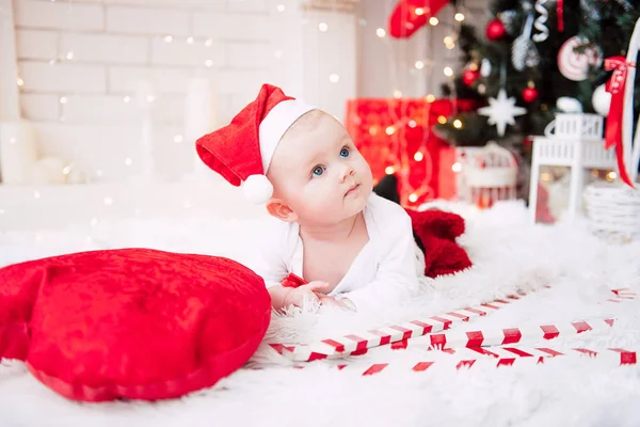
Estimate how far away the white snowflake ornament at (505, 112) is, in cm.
198.8
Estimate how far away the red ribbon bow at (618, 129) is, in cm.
127.5
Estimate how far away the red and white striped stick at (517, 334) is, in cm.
74.5
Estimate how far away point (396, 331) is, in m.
0.709
